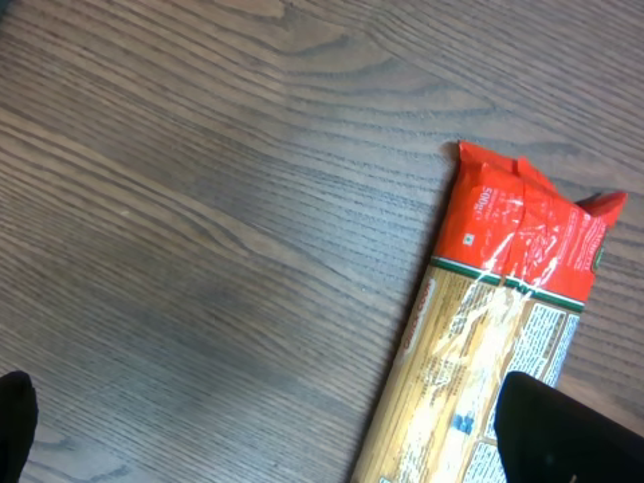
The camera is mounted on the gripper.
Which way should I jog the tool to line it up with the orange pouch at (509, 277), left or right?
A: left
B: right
B: right

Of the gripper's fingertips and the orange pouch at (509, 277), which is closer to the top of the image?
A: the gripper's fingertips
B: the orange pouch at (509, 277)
B: the orange pouch at (509, 277)

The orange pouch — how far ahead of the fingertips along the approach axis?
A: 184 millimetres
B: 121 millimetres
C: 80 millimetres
B: 121 millimetres

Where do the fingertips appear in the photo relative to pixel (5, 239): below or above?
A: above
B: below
B: below

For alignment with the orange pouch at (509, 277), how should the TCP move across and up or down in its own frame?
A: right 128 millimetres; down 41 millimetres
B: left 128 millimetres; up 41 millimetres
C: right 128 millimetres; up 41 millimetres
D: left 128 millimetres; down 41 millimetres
A: right 128 millimetres; down 41 millimetres

